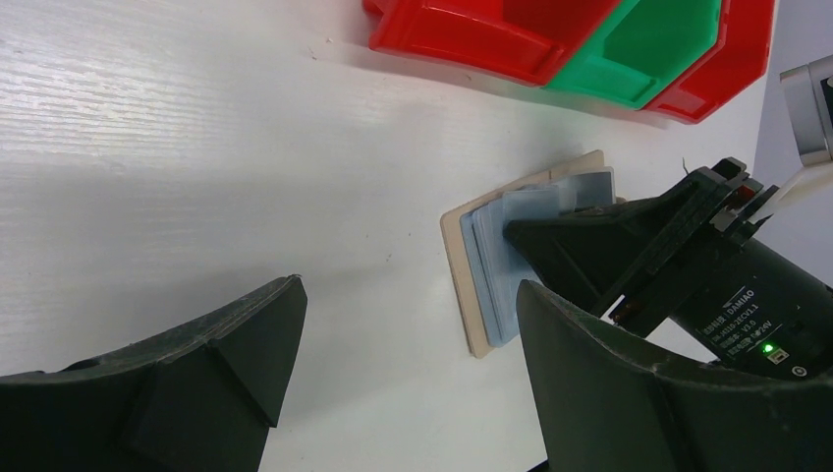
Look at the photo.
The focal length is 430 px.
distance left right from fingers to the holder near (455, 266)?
right: 1.0 inches

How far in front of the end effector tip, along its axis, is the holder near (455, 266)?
3.0 inches

